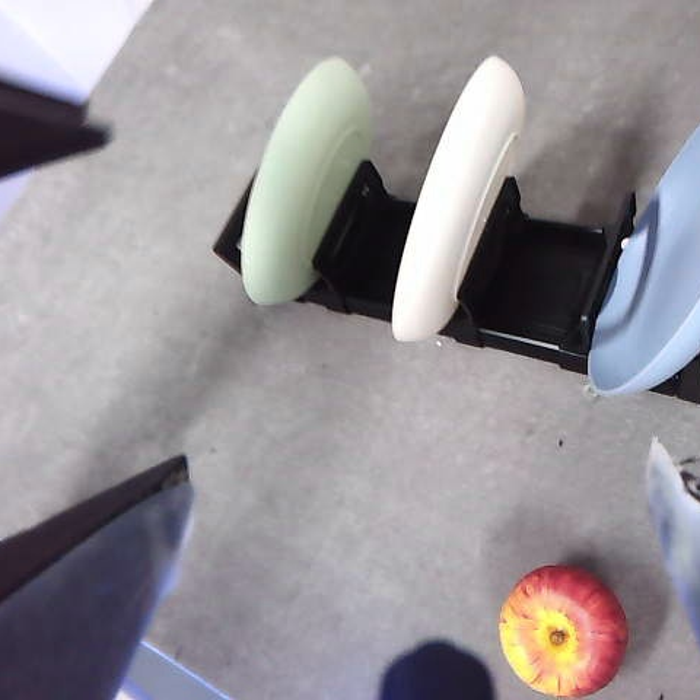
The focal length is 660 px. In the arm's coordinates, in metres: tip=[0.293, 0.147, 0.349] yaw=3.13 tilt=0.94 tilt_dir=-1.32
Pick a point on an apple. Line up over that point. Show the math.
Apple: at (563, 620)
Where the gripper would land: (583, 634)
Error right in the picture ≈ -0.010 m
Error up in the picture ≈ 0.008 m
Picture right, in the arm's axes = (cos(yaw), sin(yaw)) = (cos(3.13), sin(3.13)) = (-1.000, 0.012)
Picture up, in the arm's axes = (-sin(yaw), cos(yaw)) = (-0.012, -1.000)
Move = error right × picture right + error up × picture up = -0.010 × (-1.000, 0.012) + 0.008 × (-0.012, -1.000) = (0.010, -0.008) m
New position = tip + move = (0.293, 0.147) + (0.010, -0.008) = (0.303, 0.139) m
Distance to move = √(0.010² + (-0.008)²) = 0.013 m
Lined up before the move (within 0.02 m)? 0.013 < 0.02, so yes
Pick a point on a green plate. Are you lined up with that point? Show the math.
Green plate: at (320, 142)
Where the gripper would land: (583, 634)
Error right in the picture ≈ -0.136 m
Error up in the picture ≈ 0.308 m
Picture right, in the arm's axes = (cos(yaw), sin(yaw)) = (cos(3.13), sin(3.13)) = (-1.000, 0.012)
Picture up, in the arm's axes = (-sin(yaw), cos(yaw)) = (-0.012, -1.000)
Move = error right × picture right + error up × picture up = -0.136 × (-1.000, 0.012) + 0.308 × (-0.012, -1.000) = (0.132, -0.310) m
New position = tip + move = (0.293, 0.147) + (0.132, -0.310) = (0.425, -0.163) m
Distance to move = √(0.132² + (-0.310)²) = 0.337 m
Lined up (within 0.02 m)? 0.337 ≥ 0.02, so no
